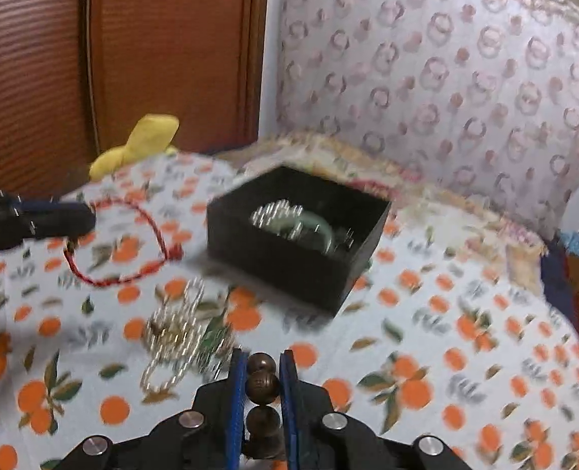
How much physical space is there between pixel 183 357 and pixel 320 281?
11.2 cm

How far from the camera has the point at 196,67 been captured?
1011 millimetres

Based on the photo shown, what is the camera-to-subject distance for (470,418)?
169 mm

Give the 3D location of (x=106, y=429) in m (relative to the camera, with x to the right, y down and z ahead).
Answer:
(-0.109, 0.114, 0.136)

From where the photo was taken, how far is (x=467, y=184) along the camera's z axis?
183.5 centimetres

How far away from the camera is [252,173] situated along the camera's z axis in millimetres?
453

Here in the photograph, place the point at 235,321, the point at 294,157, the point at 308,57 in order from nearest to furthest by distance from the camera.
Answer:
the point at 235,321 → the point at 294,157 → the point at 308,57

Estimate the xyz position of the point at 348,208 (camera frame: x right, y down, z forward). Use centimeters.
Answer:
(6.2, -2.9, 32.3)

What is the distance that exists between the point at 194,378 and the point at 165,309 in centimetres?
6.8

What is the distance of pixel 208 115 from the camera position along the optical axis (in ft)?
3.836

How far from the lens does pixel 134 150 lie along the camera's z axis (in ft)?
1.953

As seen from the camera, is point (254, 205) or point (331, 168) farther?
point (331, 168)

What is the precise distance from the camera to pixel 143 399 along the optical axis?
159mm

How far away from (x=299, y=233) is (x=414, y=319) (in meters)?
0.133

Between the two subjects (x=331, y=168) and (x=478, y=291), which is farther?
(x=331, y=168)

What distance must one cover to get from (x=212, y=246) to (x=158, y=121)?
476 millimetres

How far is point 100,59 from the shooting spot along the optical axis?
0.657m
